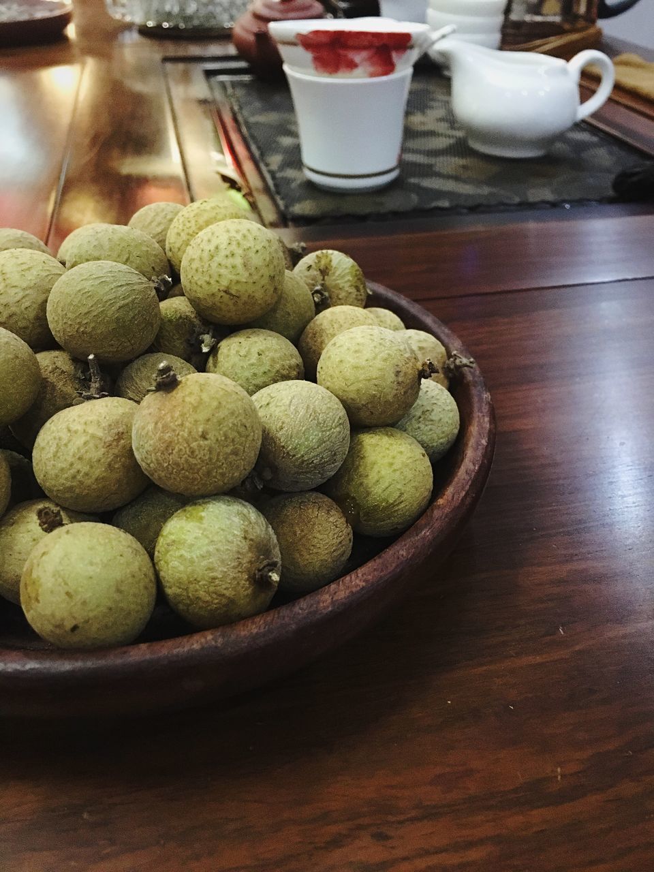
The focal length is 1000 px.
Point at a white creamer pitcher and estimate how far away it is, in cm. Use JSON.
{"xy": [520, 96], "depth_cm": 71.4}
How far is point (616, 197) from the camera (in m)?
0.68
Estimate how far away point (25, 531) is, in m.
0.39
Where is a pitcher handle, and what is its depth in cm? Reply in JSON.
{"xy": [603, 82], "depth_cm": 75.1}
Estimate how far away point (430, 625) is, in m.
0.41
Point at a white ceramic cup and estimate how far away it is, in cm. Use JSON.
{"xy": [349, 128], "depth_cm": 66.2}
